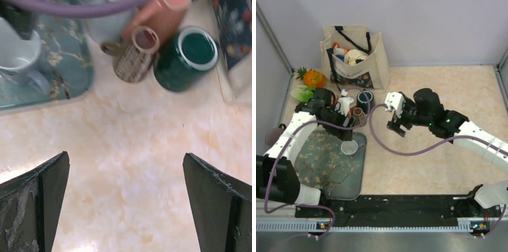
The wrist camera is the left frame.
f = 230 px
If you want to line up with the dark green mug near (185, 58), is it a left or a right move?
right
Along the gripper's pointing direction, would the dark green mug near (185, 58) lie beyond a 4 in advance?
Yes.
